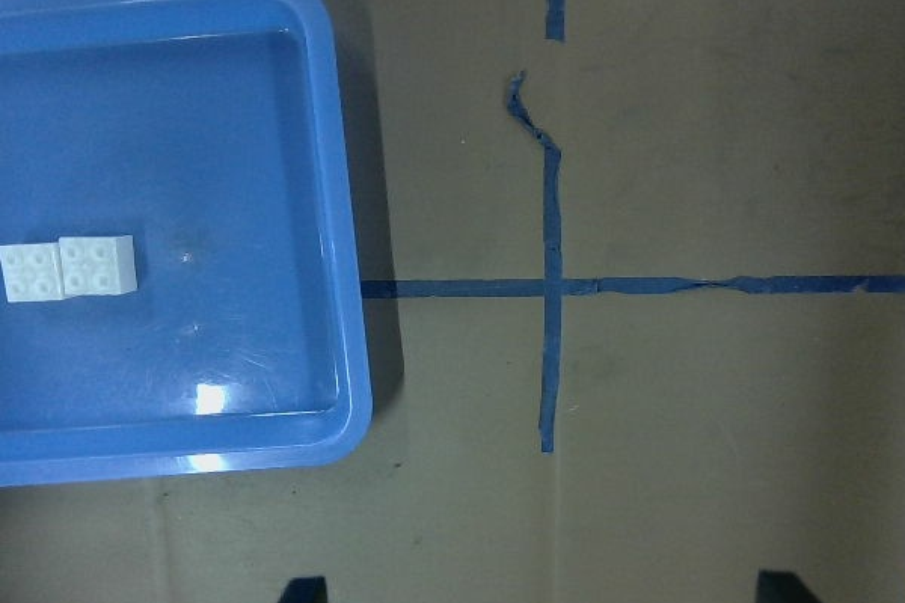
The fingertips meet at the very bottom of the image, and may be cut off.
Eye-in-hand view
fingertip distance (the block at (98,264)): 34.0 centimeters
